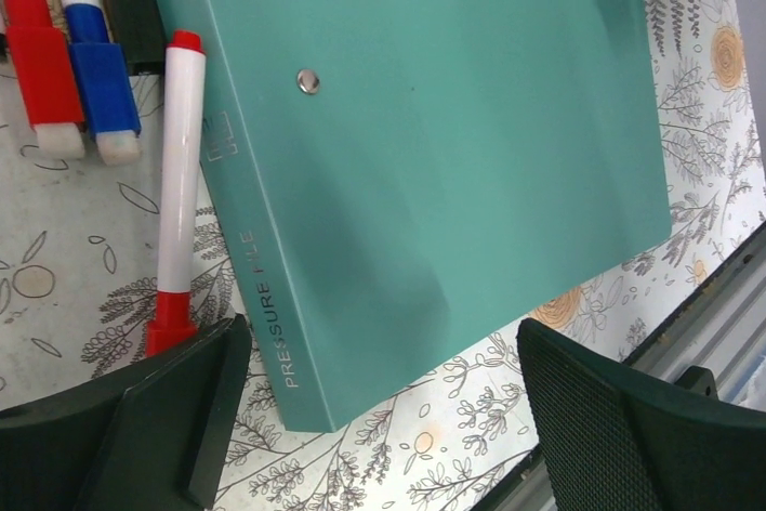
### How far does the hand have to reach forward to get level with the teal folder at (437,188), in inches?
2.2 in

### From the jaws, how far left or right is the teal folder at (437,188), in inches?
0.8 in right

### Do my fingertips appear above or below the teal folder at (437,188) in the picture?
below

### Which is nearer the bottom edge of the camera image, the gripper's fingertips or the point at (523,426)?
the point at (523,426)

